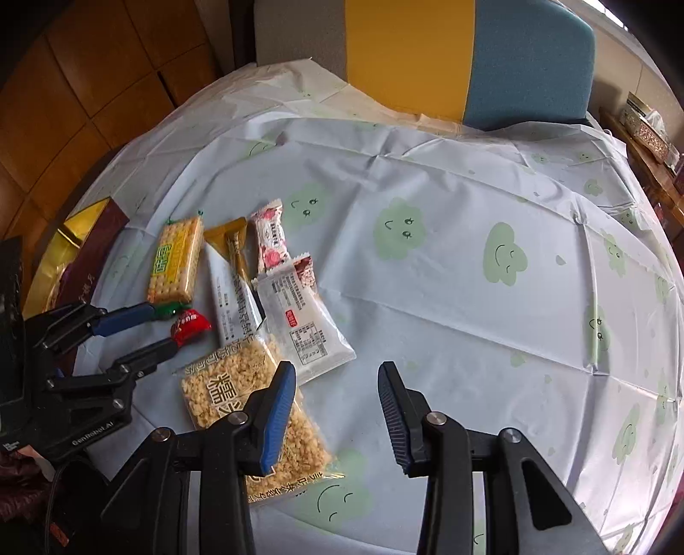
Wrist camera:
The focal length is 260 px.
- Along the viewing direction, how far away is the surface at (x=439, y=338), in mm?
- 176 millimetres
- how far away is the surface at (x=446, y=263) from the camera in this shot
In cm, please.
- 19.9 centimetres
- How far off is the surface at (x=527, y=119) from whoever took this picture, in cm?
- 46.1 centimetres
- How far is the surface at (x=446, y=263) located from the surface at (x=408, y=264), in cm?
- 3.3 centimetres
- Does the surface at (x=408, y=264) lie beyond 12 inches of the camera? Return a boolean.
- false
